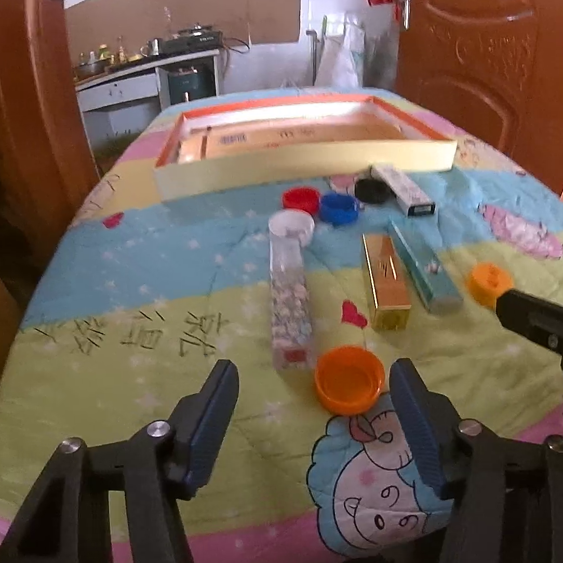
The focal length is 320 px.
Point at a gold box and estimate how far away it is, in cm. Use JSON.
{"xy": [386, 281], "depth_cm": 16.3}
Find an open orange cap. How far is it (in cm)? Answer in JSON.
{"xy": [350, 379], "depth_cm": 13.4}
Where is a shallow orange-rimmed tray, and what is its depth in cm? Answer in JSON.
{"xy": [303, 166], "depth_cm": 27.0}
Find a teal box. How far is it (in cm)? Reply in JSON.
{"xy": [425, 265], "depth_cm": 18.2}
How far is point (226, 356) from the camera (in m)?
0.15
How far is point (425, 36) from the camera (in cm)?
76.7
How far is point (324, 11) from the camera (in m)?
1.58
